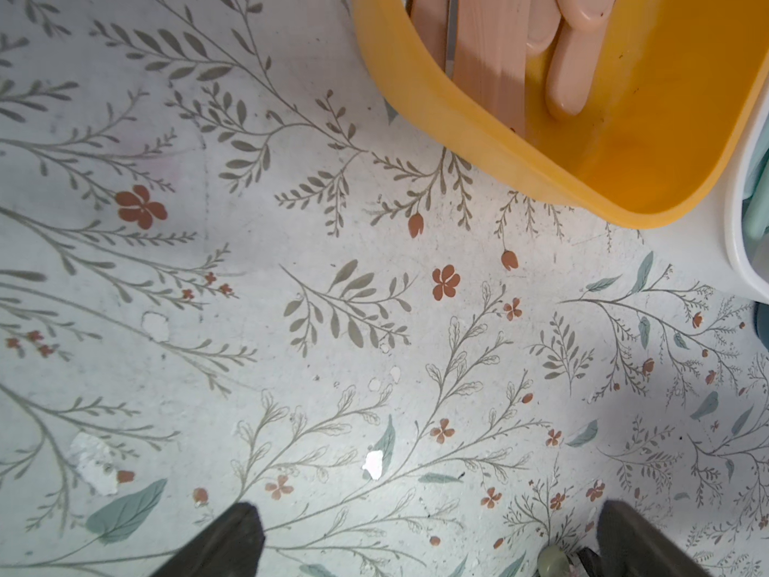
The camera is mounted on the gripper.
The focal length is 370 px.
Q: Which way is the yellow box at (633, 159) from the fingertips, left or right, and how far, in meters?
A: 0.093 right
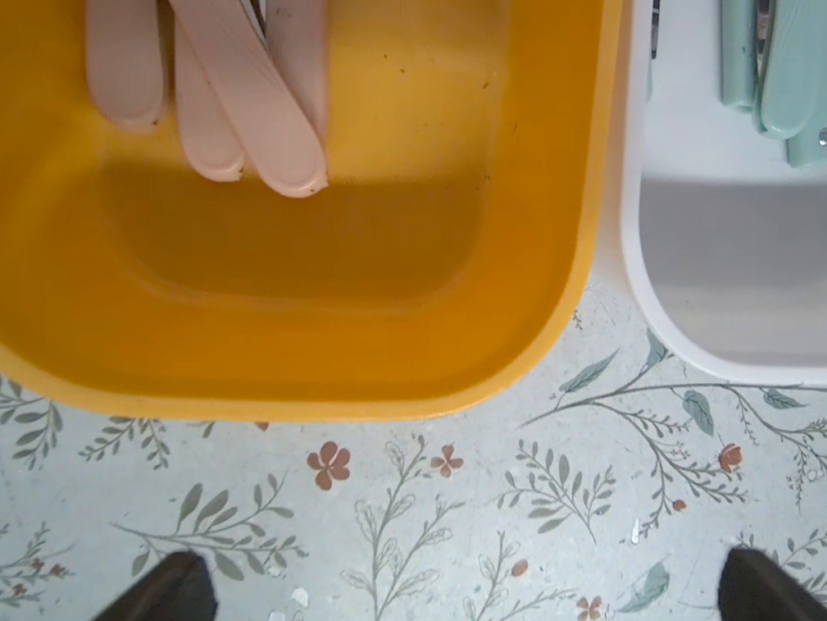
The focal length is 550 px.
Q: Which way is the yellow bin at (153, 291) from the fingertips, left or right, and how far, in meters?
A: 0.110 left
